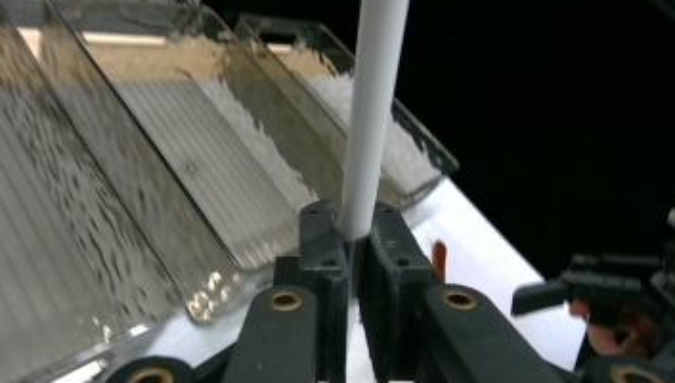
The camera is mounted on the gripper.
<question>Which is nearer to us in this shot, the point at [190, 92] or the point at [163, 320]?</question>
<answer>The point at [163, 320].</answer>
<question>Would the point at [335, 322] be more than 100 mm from the camera in this shot? Return a boolean.</question>
<answer>False</answer>
<question>Estimate the true distance between the point at [190, 92] and the point at [381, 332]. Give it in mm.</question>
<answer>402 mm.</answer>
<question>What's the distance from my viewpoint to the point at [381, 332]? Give it in mm.</question>
<answer>80 mm.</answer>
<question>If I'm looking through this camera, how far away is the point at [186, 66]? Give it in mm.</question>
<answer>435 mm.</answer>
<question>Tell me how much more distant the point at [161, 41] is than the point at [62, 37]. Give it in mm.</question>
<answer>109 mm.</answer>
